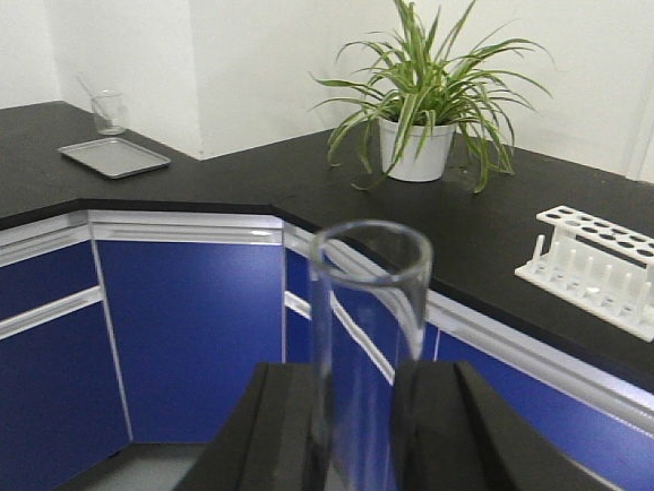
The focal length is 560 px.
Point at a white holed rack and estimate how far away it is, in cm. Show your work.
Location: (588, 268)
Opposite edges: (590, 311), (625, 228)
Apparent size = √((625 − 590)² + (311 − 228)²) = 90 px
Physical size ≈ 13.5 cm
Depth = focal length × physical size ÷ apparent size = 560 × 13.5 ÷ 90 = 84.0 cm
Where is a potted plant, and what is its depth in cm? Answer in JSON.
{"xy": [424, 95], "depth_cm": 108.6}
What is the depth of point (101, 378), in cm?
126.7
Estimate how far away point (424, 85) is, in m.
1.147
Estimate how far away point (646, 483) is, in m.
0.767
